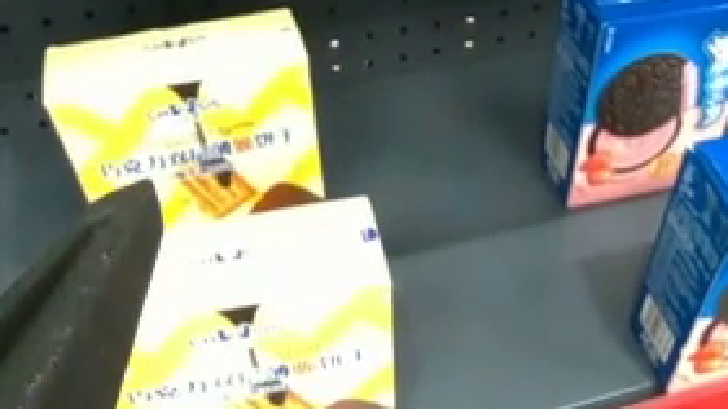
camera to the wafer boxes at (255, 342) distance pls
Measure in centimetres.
~33.0 centimetres
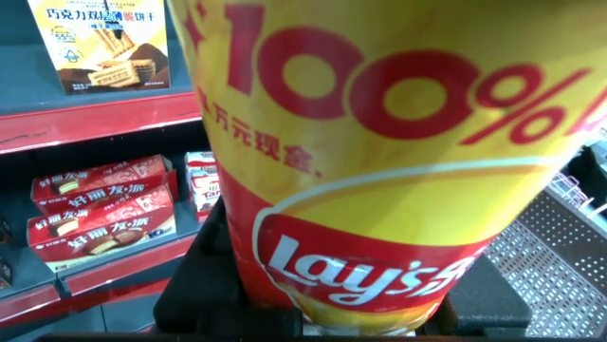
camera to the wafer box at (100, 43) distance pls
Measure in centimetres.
~34.8 centimetres
